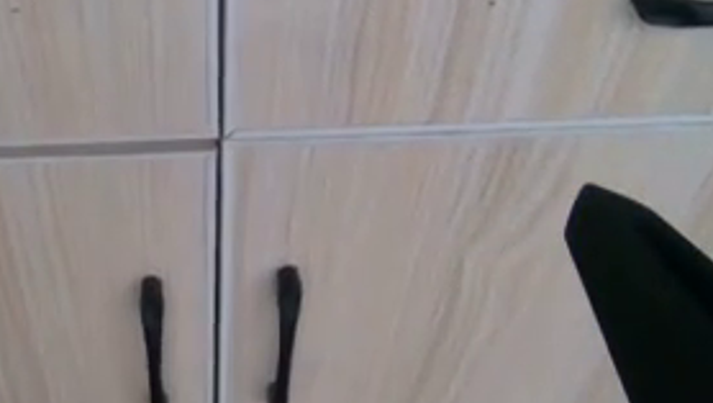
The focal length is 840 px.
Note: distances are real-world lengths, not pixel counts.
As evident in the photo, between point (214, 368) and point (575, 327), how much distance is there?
0.234m

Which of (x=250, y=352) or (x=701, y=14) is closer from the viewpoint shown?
(x=701, y=14)

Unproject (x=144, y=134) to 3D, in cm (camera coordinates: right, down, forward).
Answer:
(-9.5, -3.0, 36.8)

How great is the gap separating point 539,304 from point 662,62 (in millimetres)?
179

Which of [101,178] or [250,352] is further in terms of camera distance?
[250,352]

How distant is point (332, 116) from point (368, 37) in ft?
0.140

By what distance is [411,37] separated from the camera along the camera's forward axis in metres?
0.373

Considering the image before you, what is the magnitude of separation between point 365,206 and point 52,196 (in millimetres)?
158

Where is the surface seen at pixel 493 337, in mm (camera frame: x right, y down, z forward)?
(84, 88, 556)

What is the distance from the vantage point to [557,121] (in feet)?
1.422

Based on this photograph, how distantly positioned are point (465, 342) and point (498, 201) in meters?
0.123

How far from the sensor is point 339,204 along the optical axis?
43.3 cm

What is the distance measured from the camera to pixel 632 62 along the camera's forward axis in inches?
16.19

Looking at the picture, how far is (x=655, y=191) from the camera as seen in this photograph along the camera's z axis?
481 millimetres

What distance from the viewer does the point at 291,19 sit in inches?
13.75

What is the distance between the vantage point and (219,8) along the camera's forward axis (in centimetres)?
33.5

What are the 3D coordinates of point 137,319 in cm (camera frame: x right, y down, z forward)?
(-12.4, 6.7, 46.0)

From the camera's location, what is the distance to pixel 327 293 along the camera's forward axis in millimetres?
480

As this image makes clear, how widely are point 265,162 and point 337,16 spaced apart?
0.081 m

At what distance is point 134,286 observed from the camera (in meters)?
0.438
